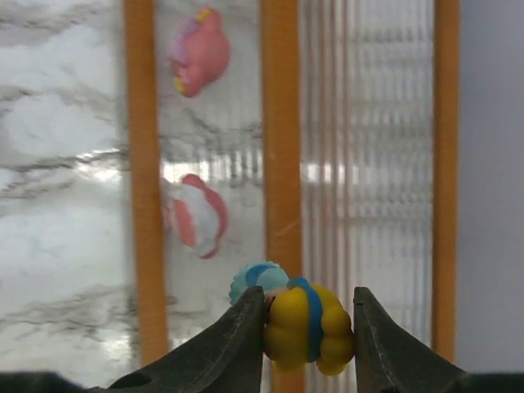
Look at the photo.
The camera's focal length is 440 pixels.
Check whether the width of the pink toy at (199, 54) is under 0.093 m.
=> yep
